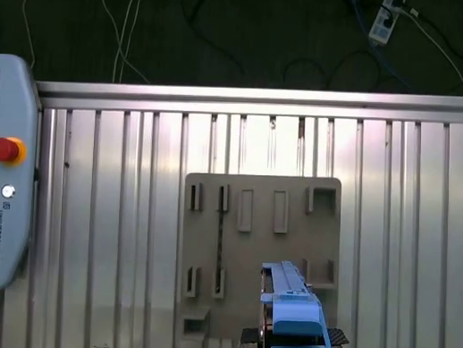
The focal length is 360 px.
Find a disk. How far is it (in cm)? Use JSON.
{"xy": [291, 316], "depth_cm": 12.9}
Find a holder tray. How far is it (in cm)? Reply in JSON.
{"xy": [260, 231], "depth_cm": 47.1}
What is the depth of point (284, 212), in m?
0.46
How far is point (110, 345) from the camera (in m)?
0.47
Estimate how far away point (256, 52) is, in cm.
132.3
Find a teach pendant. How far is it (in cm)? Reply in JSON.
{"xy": [5, 213], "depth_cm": 44.1}
